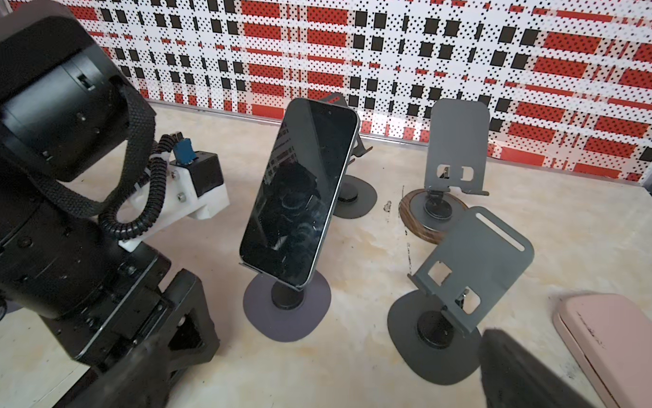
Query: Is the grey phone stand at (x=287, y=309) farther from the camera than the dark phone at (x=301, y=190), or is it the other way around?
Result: the grey phone stand
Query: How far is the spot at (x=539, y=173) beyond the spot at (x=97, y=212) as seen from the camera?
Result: 31.7 cm
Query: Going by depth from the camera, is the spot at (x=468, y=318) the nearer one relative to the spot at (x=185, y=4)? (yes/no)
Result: yes
